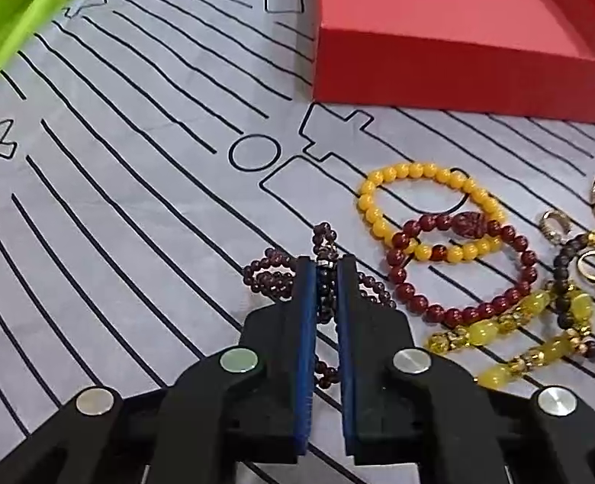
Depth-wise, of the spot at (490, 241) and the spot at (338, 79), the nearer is the spot at (490, 241).
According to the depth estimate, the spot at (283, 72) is 265mm from the camera.
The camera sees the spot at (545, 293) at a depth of 187mm.
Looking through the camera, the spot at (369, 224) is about 210mm away.
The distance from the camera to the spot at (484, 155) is 237mm.
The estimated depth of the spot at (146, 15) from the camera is 291mm.
